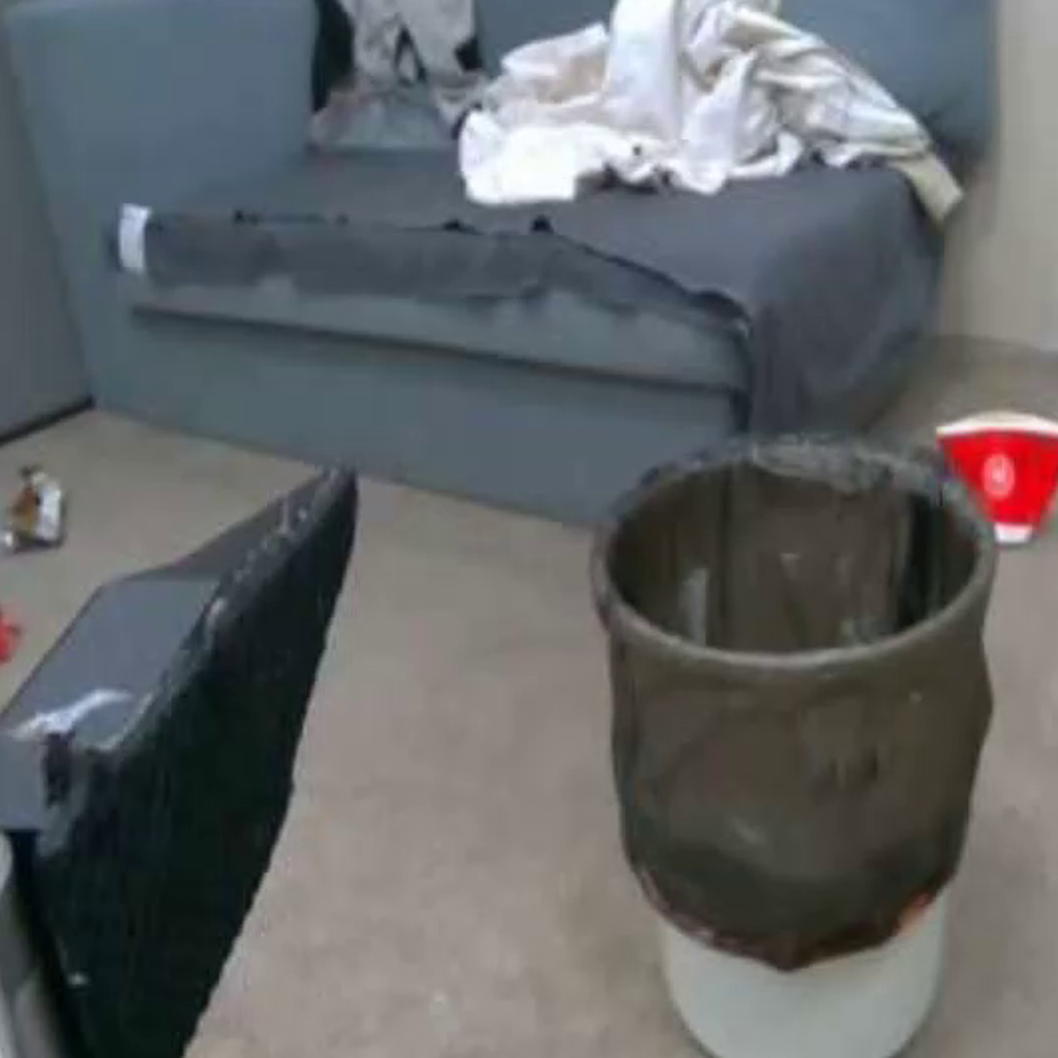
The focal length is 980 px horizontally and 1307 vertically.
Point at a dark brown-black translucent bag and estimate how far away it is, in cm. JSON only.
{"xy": [797, 726], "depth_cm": 50.6}
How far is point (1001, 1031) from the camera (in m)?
0.627
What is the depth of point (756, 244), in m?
1.088
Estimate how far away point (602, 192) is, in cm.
130.8
